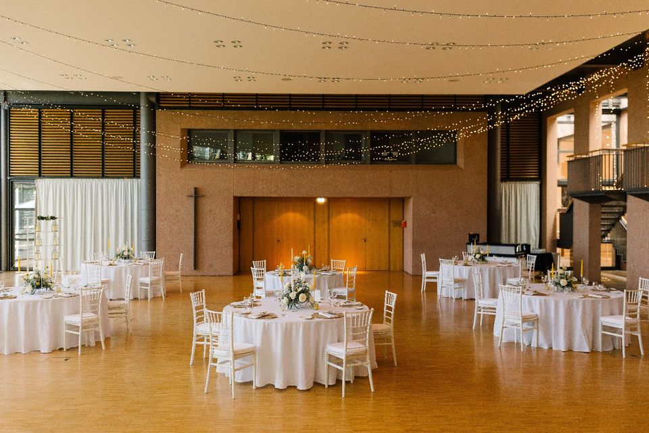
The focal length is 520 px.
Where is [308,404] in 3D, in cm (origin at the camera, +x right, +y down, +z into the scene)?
(-18, 207, 578)

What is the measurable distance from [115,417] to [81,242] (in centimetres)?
1309

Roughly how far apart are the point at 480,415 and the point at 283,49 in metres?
7.54

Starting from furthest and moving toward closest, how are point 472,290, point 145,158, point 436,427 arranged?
point 145,158
point 472,290
point 436,427

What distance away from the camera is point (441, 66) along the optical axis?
11.3 m

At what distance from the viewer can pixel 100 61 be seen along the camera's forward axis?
36.4ft

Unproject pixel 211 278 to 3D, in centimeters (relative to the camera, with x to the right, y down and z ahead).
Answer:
(-340, 186, 1573)

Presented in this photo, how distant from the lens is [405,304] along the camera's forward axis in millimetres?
11664

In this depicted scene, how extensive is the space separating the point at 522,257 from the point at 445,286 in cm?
285

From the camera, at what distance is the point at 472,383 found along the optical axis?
6434 mm

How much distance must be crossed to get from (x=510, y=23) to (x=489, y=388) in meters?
5.79

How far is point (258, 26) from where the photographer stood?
29.2ft

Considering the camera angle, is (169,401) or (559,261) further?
(559,261)

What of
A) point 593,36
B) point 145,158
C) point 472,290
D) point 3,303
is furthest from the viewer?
point 145,158

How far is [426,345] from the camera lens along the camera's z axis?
8.26 meters

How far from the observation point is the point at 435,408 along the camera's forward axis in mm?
5652

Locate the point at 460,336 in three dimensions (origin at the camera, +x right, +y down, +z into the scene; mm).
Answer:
(2287, 2024, 8844)

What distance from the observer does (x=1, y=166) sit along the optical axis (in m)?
16.9

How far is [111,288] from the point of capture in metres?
12.3

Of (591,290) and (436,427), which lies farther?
(591,290)

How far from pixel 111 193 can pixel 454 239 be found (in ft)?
36.6

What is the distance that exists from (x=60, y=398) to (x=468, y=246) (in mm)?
11708

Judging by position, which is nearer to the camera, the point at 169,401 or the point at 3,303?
the point at 169,401
